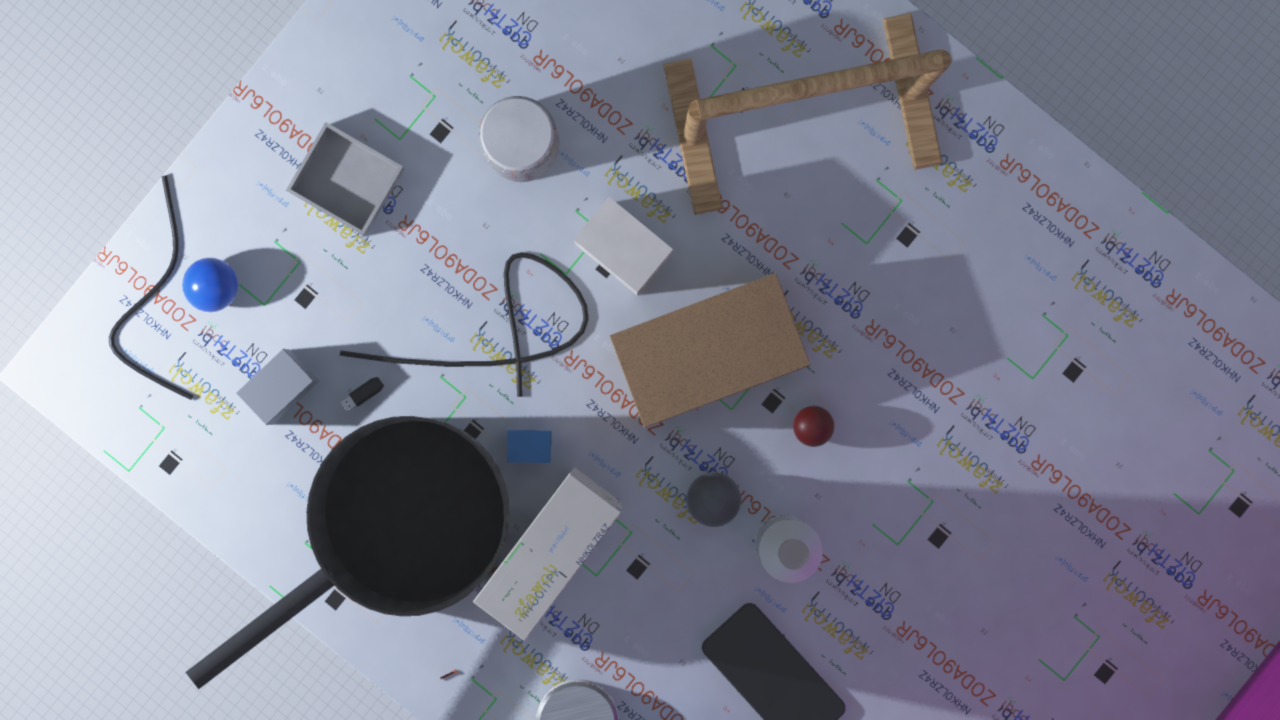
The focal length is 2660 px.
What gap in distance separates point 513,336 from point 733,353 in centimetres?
23.5

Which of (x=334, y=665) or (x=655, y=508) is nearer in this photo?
(x=655, y=508)

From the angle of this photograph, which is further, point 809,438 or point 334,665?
point 334,665

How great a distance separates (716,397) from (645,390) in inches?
2.85

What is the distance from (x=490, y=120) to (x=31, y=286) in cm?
108.8

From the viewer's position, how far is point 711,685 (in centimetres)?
275.9

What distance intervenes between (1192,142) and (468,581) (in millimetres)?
1285

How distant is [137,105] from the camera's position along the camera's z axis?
350.5 centimetres

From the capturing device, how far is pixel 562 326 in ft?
9.067

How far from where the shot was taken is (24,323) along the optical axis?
3500 mm

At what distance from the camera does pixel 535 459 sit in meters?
2.716

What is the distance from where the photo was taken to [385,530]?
275.6 cm

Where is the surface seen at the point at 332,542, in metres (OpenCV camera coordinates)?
(-0.319, 0.189, 2.756)

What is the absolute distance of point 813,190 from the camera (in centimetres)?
276.6

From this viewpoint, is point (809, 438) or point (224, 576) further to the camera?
point (224, 576)

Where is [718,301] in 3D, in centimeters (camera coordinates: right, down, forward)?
(8.0, -5.9, 269.5)

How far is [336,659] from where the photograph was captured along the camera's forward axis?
11.466 feet
